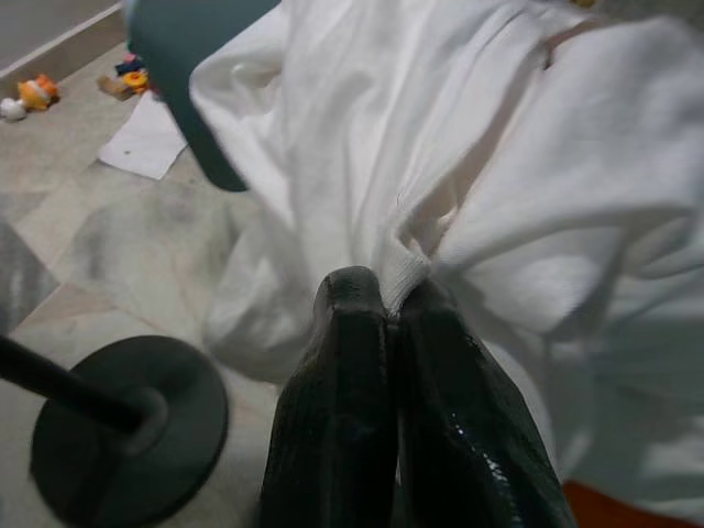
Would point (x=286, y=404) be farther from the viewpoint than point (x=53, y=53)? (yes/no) No.
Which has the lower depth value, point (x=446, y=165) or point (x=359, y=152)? point (x=446, y=165)
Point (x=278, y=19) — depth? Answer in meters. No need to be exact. 0.24
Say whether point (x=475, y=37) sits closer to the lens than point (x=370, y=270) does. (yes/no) No.
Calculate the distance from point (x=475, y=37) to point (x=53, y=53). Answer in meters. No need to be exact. 1.30
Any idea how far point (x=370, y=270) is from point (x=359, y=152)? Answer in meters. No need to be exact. 0.06
